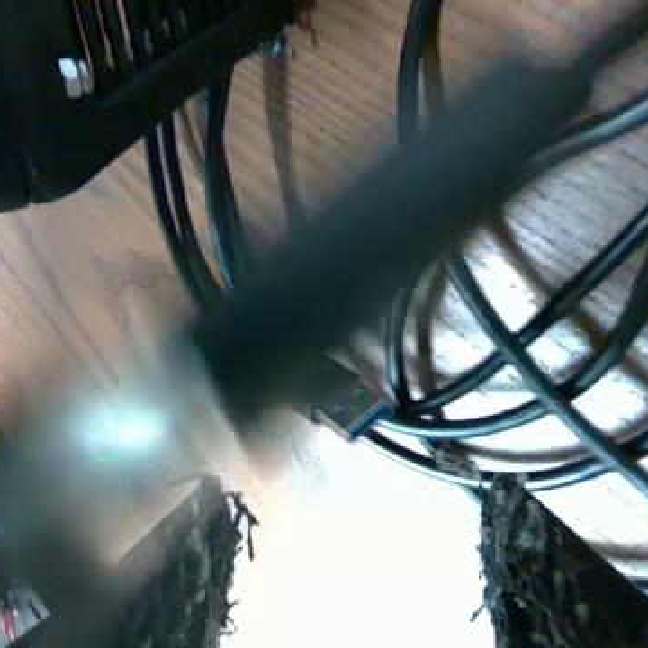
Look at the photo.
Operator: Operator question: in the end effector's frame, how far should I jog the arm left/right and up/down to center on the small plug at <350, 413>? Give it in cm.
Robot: The gripper should go 0.1 centimetres right and 2.1 centimetres down.
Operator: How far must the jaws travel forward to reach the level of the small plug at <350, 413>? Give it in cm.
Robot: It's 6.8 centimetres.
